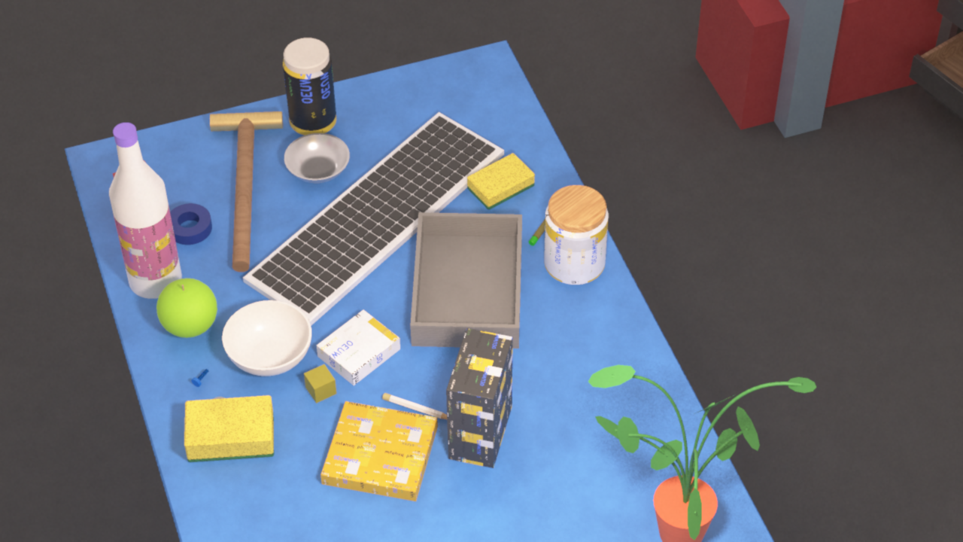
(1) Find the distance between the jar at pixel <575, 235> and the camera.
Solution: about 8.7ft
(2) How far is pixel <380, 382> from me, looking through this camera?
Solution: about 8.7ft
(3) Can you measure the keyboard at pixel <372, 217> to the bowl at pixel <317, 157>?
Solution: about 0.5ft
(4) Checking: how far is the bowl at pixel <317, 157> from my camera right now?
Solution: about 9.6ft
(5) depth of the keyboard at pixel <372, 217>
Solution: about 9.2ft
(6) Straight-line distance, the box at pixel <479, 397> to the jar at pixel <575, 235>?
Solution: about 1.1ft
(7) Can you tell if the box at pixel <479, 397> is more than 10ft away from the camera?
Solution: nope
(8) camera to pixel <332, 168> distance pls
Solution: about 9.5ft
